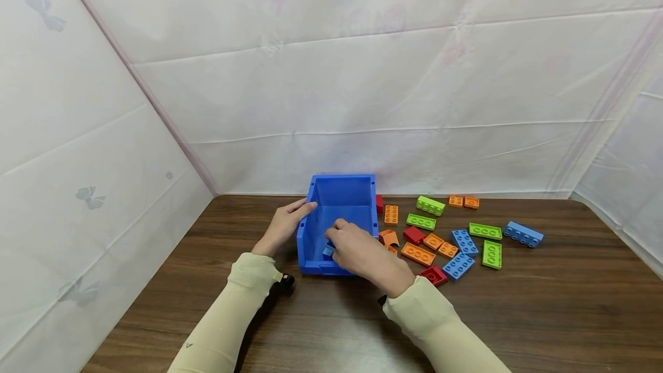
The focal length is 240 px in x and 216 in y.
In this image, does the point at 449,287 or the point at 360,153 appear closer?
the point at 449,287

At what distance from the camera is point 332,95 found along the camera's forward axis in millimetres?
512

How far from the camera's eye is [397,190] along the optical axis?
662 millimetres

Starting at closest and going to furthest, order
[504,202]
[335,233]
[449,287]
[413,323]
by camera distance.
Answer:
1. [413,323]
2. [335,233]
3. [449,287]
4. [504,202]

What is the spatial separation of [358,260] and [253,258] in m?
0.184

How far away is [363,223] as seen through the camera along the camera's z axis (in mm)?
610

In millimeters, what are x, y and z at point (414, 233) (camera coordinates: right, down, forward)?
(172, 121, 557)

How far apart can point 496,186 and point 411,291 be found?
0.462 metres

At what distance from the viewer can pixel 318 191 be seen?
61.2cm

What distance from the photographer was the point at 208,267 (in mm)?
536

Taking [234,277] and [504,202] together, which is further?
[504,202]

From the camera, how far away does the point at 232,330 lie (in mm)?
359

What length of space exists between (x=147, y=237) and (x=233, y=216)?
195mm

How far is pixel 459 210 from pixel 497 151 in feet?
0.584

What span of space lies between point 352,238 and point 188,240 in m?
0.453

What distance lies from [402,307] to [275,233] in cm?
25.7

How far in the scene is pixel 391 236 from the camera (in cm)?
53.8

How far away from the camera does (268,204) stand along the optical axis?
0.696m

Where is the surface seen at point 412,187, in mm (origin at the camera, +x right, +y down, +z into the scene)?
(196, 5, 648)

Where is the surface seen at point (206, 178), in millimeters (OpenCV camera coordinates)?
(-374, -24, 687)

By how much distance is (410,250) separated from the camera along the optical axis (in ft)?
1.723

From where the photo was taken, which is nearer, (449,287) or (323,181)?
(449,287)

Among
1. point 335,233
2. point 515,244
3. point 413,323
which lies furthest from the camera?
point 515,244
